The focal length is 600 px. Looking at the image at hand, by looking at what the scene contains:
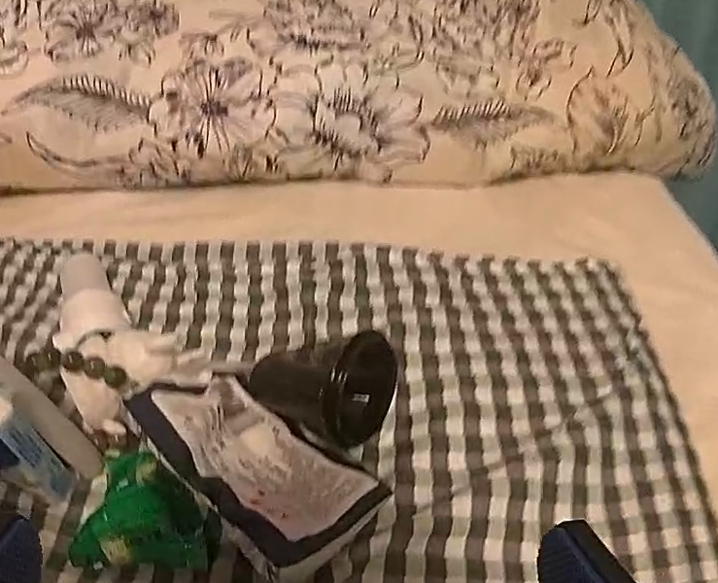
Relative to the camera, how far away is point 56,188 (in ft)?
1.608

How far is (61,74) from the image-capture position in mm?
447

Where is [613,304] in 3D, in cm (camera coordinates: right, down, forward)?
(17.7, 0.6, 39.0)

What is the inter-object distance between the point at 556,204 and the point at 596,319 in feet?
0.585

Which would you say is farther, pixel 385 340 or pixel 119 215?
pixel 119 215

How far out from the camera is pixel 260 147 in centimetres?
48.4

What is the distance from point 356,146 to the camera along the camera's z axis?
19.79 inches

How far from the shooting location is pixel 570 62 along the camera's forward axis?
21.16 inches

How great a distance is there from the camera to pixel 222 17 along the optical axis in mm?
494

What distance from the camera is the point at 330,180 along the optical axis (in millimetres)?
532

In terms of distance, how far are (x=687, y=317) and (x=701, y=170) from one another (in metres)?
0.352

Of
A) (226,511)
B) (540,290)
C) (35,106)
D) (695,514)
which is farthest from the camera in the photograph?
(35,106)

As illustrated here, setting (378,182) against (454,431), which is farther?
(378,182)

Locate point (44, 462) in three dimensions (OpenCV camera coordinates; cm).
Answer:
(-14.9, 8.0, 24.9)

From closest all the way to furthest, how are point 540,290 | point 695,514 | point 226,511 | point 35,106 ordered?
point 226,511
point 695,514
point 540,290
point 35,106

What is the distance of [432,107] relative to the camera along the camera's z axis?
19.75 inches

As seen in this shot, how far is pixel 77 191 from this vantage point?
1.645 feet

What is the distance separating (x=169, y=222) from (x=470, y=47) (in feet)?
1.027

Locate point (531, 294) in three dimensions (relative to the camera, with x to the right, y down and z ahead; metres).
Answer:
(0.119, 0.001, 0.403)

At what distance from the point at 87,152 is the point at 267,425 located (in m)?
0.316

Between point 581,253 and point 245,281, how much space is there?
26.6 cm

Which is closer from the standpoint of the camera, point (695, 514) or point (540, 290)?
point (695, 514)

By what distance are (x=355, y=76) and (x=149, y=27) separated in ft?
0.615
